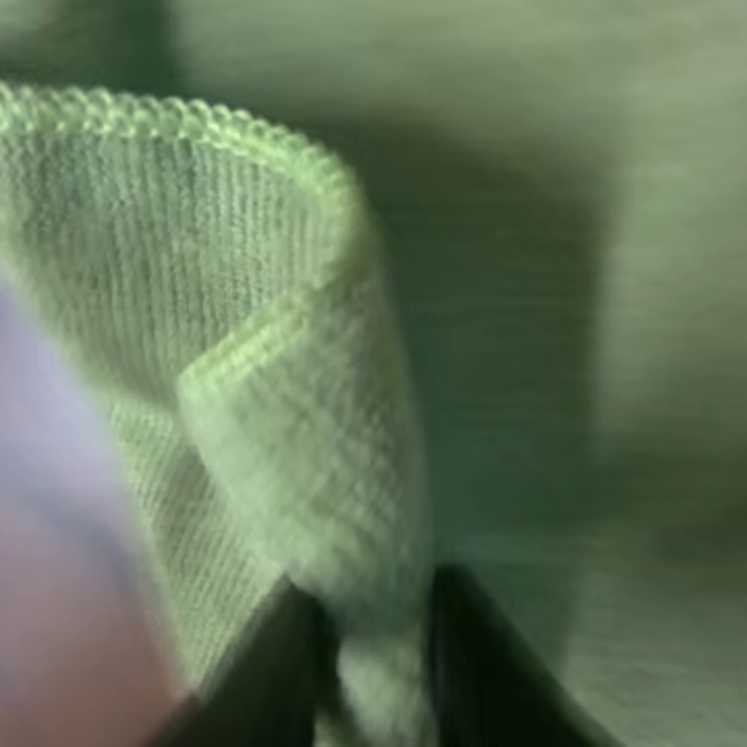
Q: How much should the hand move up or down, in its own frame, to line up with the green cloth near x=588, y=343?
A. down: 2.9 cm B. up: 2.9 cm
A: B
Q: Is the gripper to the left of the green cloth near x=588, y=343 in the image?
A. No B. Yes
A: B
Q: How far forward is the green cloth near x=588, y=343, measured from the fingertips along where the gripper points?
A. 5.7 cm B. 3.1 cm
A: B
